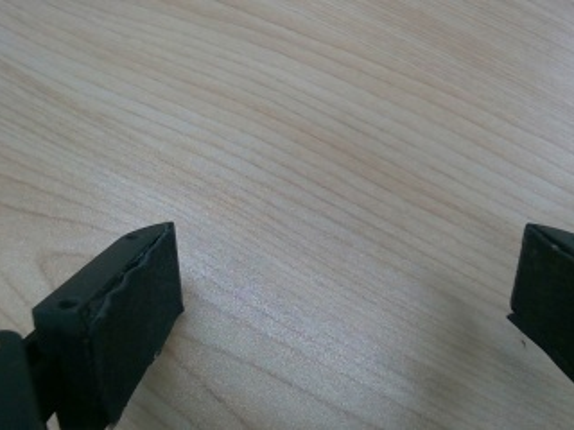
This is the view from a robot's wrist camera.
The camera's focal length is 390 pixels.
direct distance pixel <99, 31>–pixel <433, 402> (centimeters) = 16.7
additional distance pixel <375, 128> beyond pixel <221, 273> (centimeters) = 2.7
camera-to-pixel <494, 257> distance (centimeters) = 11.6
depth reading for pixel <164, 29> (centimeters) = 15.3
